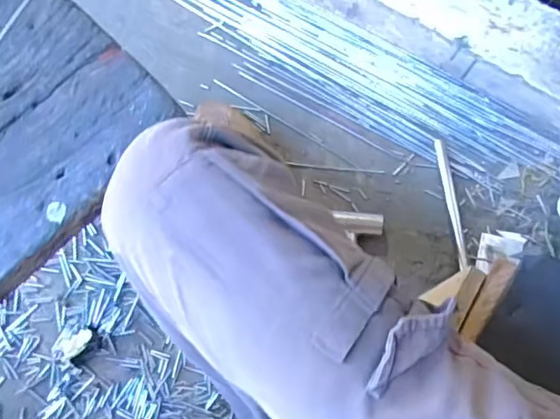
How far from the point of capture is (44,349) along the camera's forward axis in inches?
31.65

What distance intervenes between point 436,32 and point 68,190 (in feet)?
2.078

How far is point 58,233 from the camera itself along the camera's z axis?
439 millimetres

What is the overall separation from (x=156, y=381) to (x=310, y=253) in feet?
1.800

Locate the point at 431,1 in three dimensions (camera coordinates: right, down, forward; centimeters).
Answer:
(24.5, -33.5, 83.5)

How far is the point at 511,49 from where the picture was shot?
2.672 feet

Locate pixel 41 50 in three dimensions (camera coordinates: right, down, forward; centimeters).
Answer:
(-20.7, -13.9, 47.4)

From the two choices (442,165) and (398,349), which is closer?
(398,349)

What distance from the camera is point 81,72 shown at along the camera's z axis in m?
0.469

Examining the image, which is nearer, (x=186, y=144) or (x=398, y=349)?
(x=398, y=349)

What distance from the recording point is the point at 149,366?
2.589 ft

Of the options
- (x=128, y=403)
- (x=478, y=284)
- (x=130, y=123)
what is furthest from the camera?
(x=128, y=403)

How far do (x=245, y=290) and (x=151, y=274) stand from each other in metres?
0.063

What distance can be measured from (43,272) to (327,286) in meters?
0.643

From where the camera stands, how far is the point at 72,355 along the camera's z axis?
2.603ft

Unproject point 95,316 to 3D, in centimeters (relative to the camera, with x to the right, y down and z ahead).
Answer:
(-27.5, 16.1, 81.3)

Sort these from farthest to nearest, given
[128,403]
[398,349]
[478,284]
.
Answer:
[128,403]
[478,284]
[398,349]

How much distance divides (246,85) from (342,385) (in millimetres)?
683

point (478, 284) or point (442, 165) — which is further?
point (442, 165)

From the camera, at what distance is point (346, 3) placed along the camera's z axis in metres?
0.872

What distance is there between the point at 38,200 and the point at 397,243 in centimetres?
54.8

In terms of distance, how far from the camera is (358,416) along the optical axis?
301 mm

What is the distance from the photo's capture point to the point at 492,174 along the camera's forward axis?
0.845m
